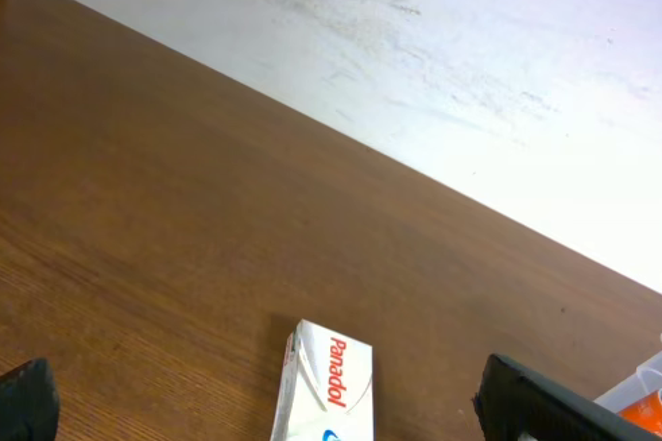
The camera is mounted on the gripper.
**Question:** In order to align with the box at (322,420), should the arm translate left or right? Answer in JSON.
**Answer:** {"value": "right"}

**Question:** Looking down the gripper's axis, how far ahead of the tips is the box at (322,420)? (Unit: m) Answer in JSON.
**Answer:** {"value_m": 0.093}

